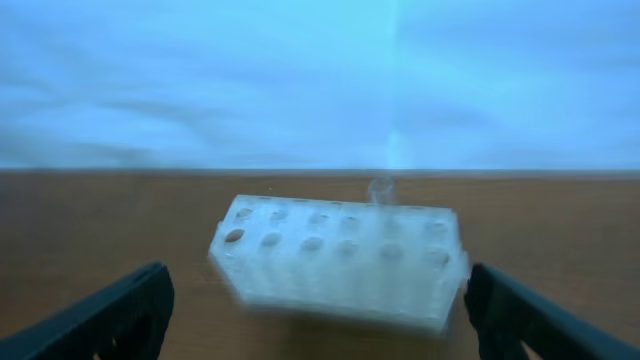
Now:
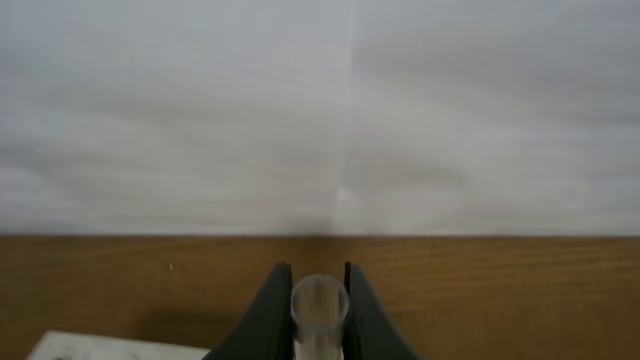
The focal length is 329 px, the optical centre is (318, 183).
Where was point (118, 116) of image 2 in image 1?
[231, 85]
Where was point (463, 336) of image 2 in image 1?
[479, 241]
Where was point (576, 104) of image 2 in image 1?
[584, 56]
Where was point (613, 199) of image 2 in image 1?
[633, 139]
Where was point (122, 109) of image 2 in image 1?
[234, 79]
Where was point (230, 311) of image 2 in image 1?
hidden
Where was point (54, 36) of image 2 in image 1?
[196, 33]
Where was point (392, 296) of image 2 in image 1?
hidden
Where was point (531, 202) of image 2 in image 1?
[552, 143]
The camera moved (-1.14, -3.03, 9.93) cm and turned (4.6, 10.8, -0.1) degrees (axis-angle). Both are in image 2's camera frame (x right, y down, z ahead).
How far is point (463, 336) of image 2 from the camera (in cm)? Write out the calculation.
In image 1: (479, 241)
Lens distortion: small
Without the rotation = (479, 241) rotated by (-4.6, -10.8, 0.1) degrees = (410, 264)
Disparity in y = 264 - 336 = -72 px
Pixels from centre = 264 - 183 = 81 px
Depth = (focal length * move down - pixels from centre * move ahead) / disparity = (329 * (-3.03) - 81 * 9.93) / (-72) = (-996.87 - 804.33) / (-72) = -1801.2 / (-72) = 25.0 cm
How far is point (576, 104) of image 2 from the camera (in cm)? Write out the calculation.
In image 1: (584, 56)
Lens distortion: small
Without the rotation = (584, 56) rotated by (-4.6, -10.8, 0.1) degrees = (489, 99)
Disparity in x = 489 - 576 = -87 px
Pixels from centre = 489 - 318 = 171 px
Depth = (focal length * move right - pixels from centre * move ahead) / disparity = (329 * (-1.14) - 171 * 9.93) / (-87) = (-375.06 - 1698.03) / (-87) = -2073.09 / (-87) = 23.8 cm
